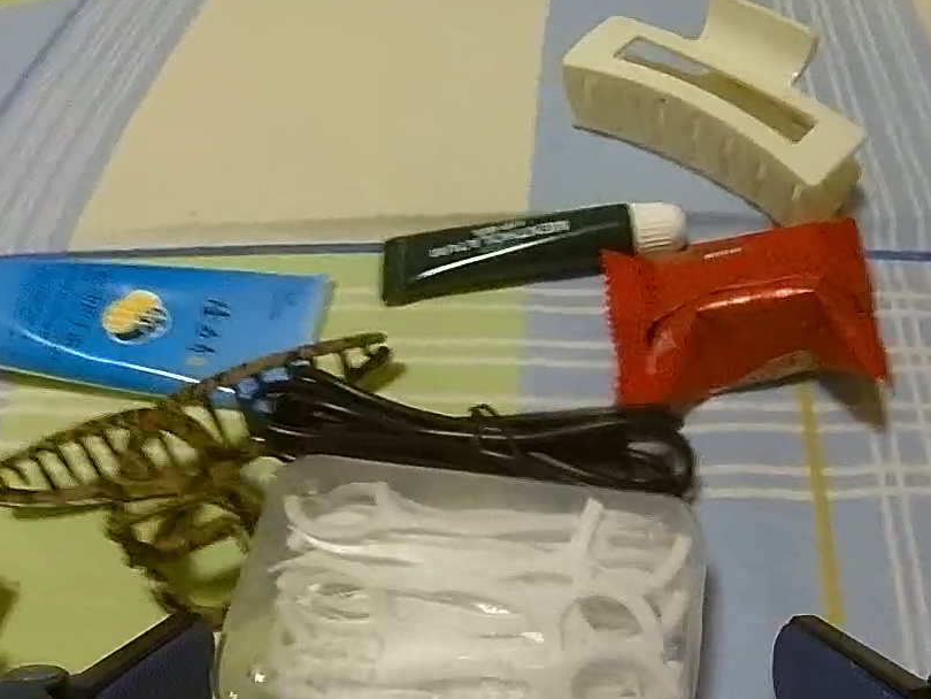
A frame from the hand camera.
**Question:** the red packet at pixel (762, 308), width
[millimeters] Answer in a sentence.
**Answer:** The span of the red packet at pixel (762, 308) from edge to edge is 35 mm.

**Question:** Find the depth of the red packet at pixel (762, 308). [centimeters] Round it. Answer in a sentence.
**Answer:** The camera sees the red packet at pixel (762, 308) at a depth of 18 cm.

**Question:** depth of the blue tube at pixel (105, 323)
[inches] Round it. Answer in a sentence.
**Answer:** The distance from the camera to the blue tube at pixel (105, 323) is 9 in.

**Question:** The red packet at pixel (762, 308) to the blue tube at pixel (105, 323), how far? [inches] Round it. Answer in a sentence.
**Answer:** The straight-line distance between the red packet at pixel (762, 308) and the blue tube at pixel (105, 323) is 7 in.

